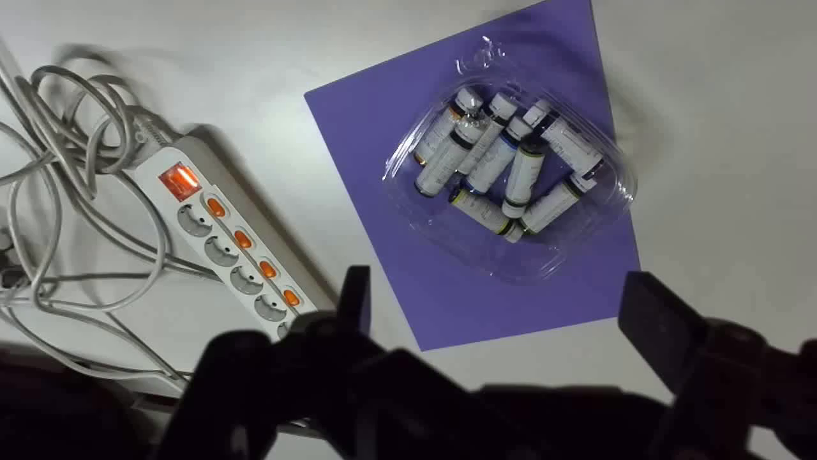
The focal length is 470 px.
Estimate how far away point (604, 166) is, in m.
0.40
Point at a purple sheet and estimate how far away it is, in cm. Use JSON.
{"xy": [463, 308], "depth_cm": 54.0}
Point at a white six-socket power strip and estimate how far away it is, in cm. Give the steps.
Location: (205, 206)
Endpoints: (204, 262), (262, 214)
Size in the image = sqrt((262 - 204)^2 + (262 - 214)^2) = 75 px
Real size ≈ 8.4 cm
Distance from the camera = focal length * real size / size in the image = 470 * 8.4 / 75 = 52.6 cm
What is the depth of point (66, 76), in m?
0.44
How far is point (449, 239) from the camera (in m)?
0.50
